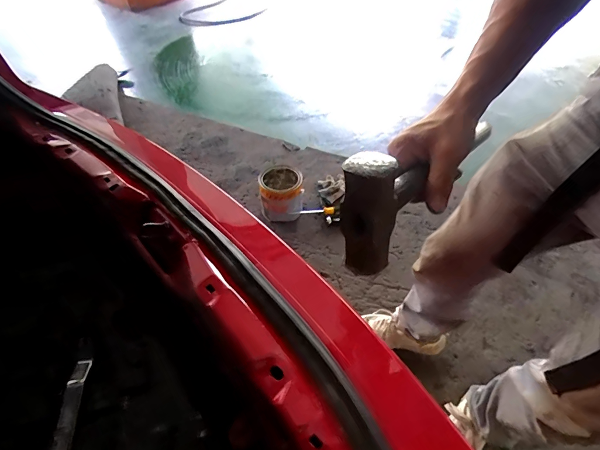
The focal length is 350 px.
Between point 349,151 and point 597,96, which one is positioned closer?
point 597,96

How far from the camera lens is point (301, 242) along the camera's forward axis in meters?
1.29

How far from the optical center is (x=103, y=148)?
2.144 feet

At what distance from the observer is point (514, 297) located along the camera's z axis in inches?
45.78

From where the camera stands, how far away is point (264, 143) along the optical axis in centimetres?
178.0

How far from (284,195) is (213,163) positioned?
0.54m

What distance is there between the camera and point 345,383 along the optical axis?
36.7cm

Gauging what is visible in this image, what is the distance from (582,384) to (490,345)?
589mm

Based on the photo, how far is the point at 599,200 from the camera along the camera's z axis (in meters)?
0.43

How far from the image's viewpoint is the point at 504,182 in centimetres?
52.0

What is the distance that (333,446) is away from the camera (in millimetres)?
308

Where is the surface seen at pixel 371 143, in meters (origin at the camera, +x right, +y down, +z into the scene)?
(0.360, -0.413, 1.777)

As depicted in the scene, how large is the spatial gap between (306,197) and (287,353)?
3.679ft

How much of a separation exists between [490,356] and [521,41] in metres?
0.90

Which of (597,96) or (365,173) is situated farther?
(597,96)

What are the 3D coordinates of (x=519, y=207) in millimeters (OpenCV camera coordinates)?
(316, -25, 507)

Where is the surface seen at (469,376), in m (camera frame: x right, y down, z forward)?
(0.464, 0.416, 0.961)

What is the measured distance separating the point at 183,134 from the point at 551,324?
5.826ft

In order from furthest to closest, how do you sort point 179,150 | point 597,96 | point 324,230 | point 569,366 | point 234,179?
point 179,150, point 234,179, point 324,230, point 569,366, point 597,96

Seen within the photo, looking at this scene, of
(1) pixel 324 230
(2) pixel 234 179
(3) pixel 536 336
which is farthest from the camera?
(2) pixel 234 179

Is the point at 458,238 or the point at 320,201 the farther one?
the point at 320,201

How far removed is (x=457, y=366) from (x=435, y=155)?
2.762ft

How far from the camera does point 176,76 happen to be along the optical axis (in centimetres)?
251.6
